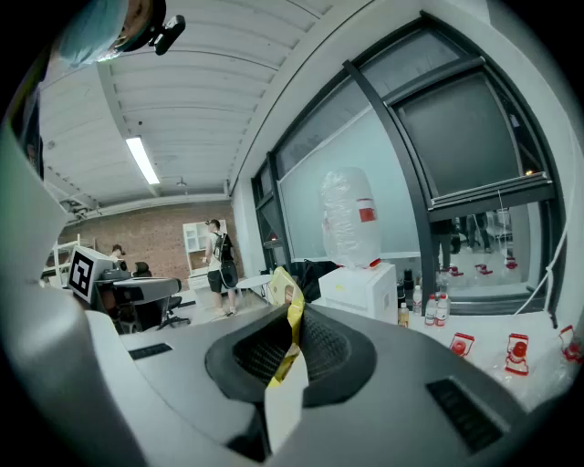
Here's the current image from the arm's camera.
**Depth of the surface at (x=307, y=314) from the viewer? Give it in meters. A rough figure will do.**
Looking through the camera, the surface at (x=307, y=314) is about 0.09 m away.

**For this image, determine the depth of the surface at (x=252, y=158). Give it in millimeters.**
In camera coordinates, the surface at (x=252, y=158) has a depth of 2363 mm.

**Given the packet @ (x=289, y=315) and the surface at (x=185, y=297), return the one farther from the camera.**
Comparing how far the packet @ (x=289, y=315) and the surface at (x=185, y=297) are from the camera, the farther is the surface at (x=185, y=297).

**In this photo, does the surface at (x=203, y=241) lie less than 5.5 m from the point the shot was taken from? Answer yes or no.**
yes

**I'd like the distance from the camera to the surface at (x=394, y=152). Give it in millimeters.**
Relative to the camera, the surface at (x=394, y=152) sits at a depth of 802 mm.

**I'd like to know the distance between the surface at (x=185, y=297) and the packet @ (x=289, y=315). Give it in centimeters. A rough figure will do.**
The estimated distance from the packet @ (x=289, y=315) to the surface at (x=185, y=297) is 393 cm.

